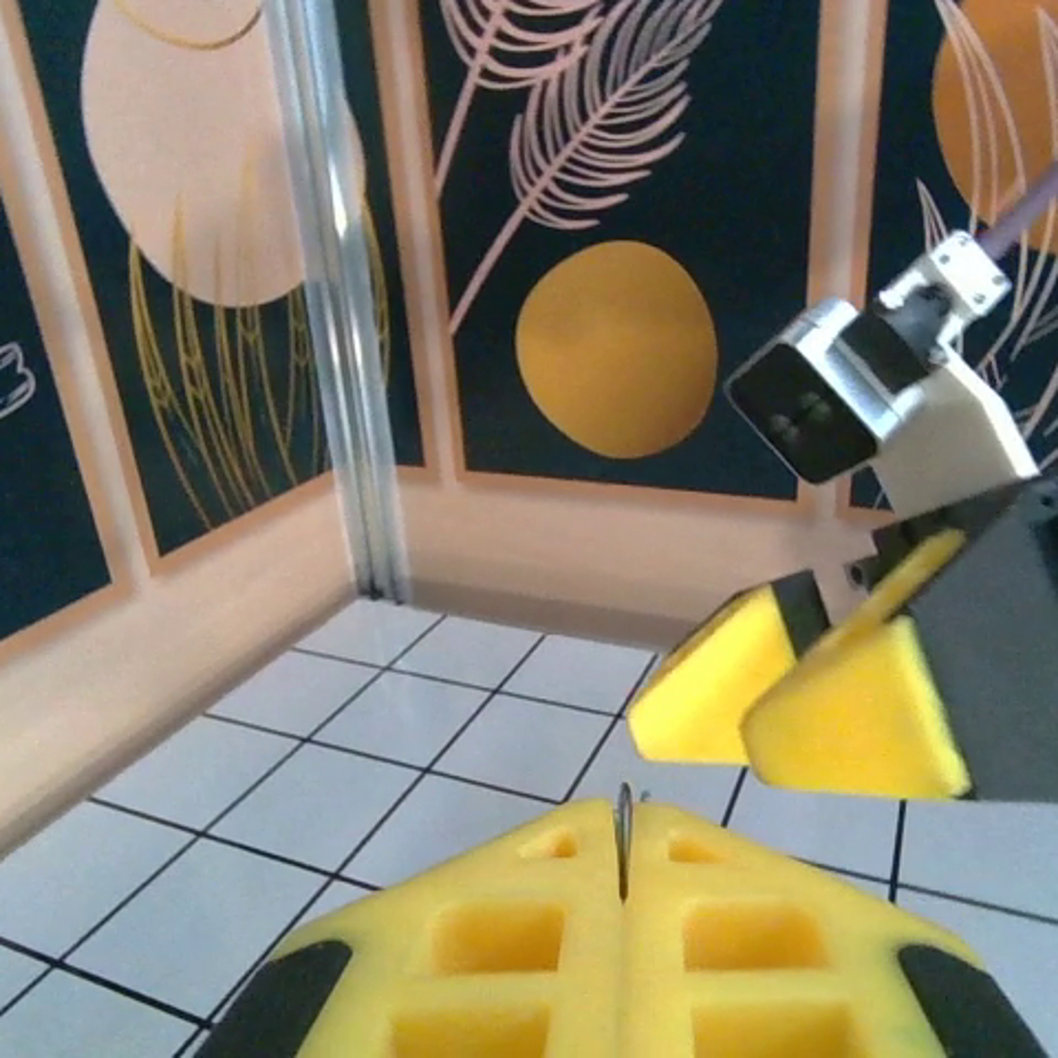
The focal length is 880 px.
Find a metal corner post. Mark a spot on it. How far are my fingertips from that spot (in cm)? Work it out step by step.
Where the fingertips would meet: pixel (617, 851), depth: about 9.4 cm
Metal corner post: pixel (347, 380), depth: about 80.0 cm
Ahead = object depth - fingertip depth = 80.0 - 9.4 = 70.6 cm
Right of the fingertips: about -23.7 cm
Down from the fingertips: about -17.5 cm
Distance = sqrt(ahead^2 + right^2 + down^2) = sqrt(70.6^2 + (-23.7)^2 + (-17.5)^2) = 76.5 cm
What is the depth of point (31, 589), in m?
0.554
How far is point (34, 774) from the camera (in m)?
0.564
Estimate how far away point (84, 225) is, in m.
0.561
